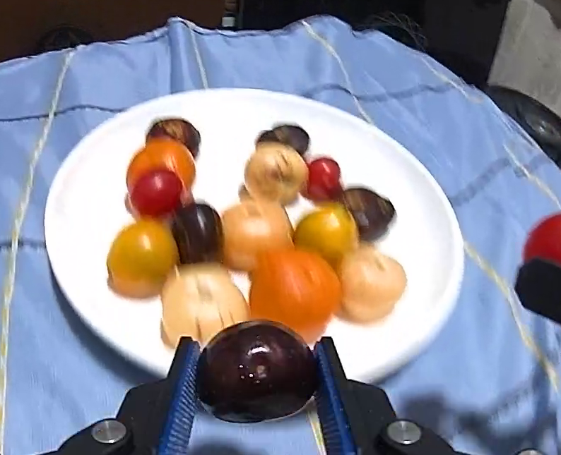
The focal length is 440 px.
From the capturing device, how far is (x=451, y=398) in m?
0.220

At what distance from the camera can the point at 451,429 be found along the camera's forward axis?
8.12 inches

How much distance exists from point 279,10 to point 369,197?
101.9 centimetres

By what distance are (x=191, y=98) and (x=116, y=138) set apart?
0.074 meters

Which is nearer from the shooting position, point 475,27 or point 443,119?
point 443,119

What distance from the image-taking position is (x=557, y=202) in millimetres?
355

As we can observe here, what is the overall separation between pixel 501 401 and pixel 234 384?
0.199 metres

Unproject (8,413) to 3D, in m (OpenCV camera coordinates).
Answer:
(-0.135, 0.092, 0.171)

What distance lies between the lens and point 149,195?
22.4 centimetres

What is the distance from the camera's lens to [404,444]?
0.072 metres

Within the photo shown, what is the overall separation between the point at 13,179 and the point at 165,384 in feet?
0.892

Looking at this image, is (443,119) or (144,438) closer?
(144,438)

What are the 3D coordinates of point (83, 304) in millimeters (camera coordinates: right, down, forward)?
(-92, 36, 186)

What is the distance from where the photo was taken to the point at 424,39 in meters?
1.292

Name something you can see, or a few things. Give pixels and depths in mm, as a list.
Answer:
- dark plum [254, 372]: 100 mm

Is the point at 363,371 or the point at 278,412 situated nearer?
the point at 278,412

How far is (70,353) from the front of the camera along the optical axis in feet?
0.661

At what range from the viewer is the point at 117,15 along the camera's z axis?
1.019 m
